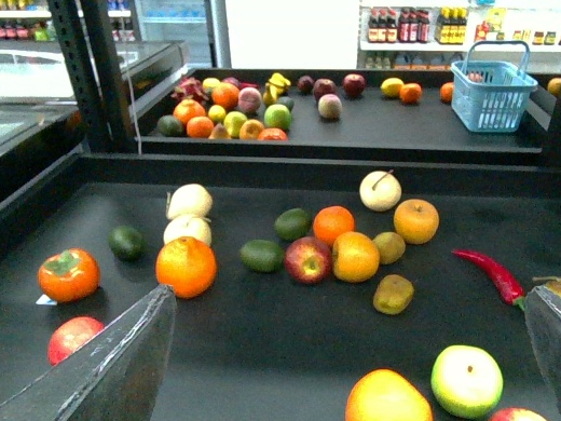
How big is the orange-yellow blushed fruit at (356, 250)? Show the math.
True size ≈ 9.0 cm
Edges: (356, 231), (356, 283)
Apparent size = 283 - 231 = 52 px
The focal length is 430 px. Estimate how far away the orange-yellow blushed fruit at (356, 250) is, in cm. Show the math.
Depth = focal length × true size / apparent size = 430 × 9.0 / 52 = 74.4 cm
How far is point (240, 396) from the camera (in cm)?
56.4
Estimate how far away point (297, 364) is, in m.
0.609
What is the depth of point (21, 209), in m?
0.858
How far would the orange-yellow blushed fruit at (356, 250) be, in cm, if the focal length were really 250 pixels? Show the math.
Depth = focal length × true size / apparent size = 250 × 9.0 / 52 = 43.3 cm
